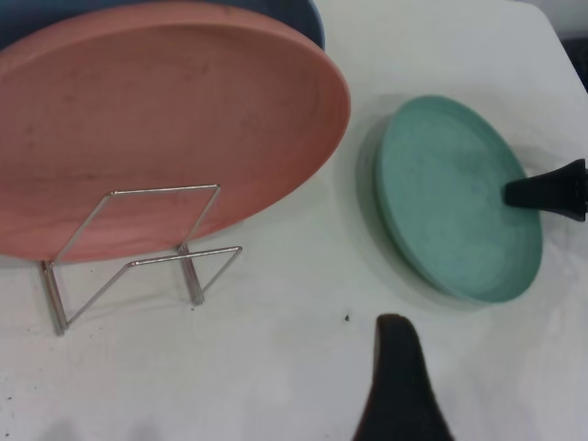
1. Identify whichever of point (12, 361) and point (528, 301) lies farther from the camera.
Point (528, 301).
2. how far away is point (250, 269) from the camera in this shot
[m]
Approximately 0.301 meters.
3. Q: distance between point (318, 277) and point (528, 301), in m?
Approximately 0.167 meters.
